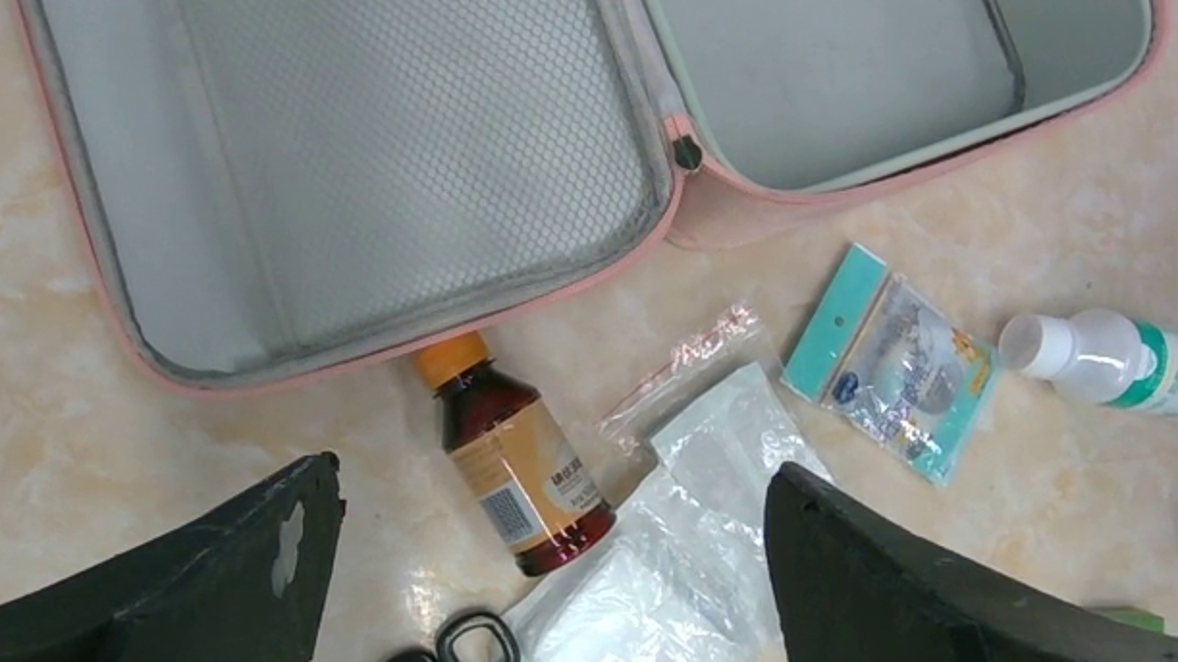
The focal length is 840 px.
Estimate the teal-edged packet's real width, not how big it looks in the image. I'd estimate 9.3 centimetres.
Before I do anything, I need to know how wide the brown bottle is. Looks like 4.2 centimetres.
